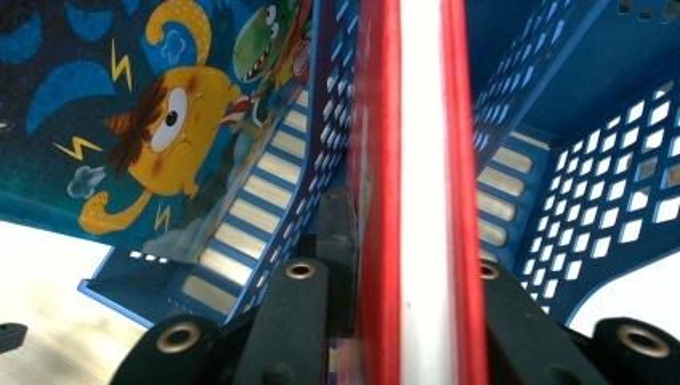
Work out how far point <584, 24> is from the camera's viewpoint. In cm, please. 9.8 centimetres.
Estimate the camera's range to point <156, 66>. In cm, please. 15.9 centimetres.
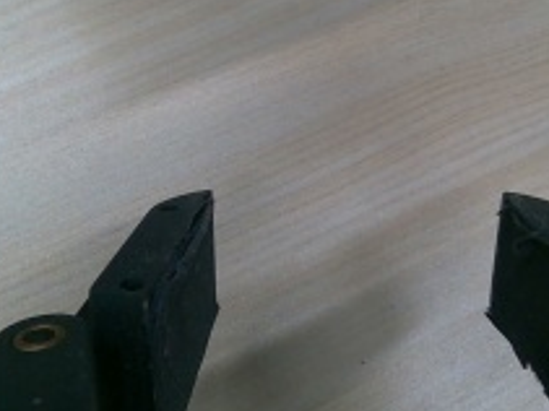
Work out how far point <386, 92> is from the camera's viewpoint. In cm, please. 13.9 centimetres.
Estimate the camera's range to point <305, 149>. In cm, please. 13.3 centimetres.
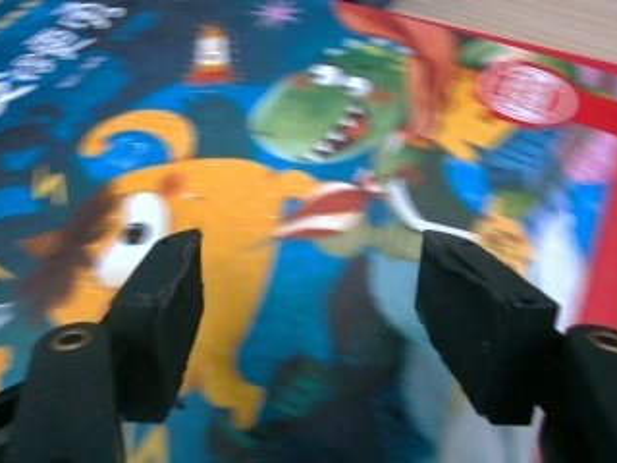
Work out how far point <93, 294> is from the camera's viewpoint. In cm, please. 12.3 centimetres.
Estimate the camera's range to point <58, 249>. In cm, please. 13.5 centimetres.
